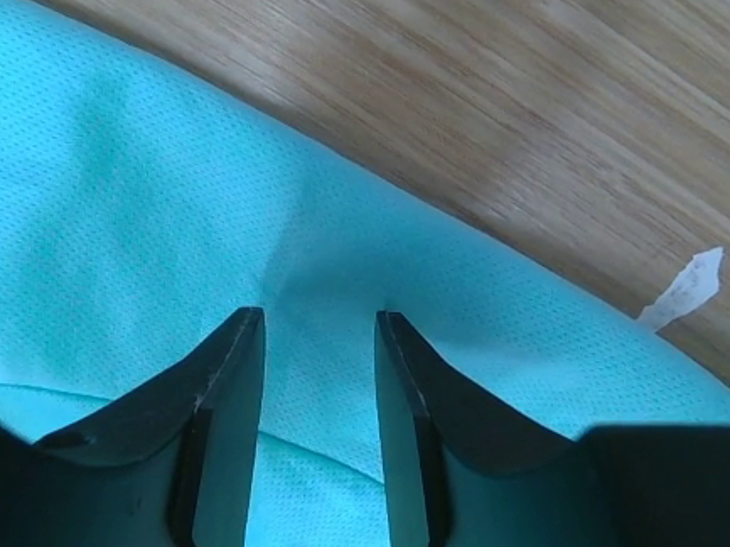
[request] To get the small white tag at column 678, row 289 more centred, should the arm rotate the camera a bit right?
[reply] Yes
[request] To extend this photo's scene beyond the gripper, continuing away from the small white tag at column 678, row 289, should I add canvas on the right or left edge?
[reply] Left
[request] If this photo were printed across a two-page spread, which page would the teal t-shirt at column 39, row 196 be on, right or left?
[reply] Left
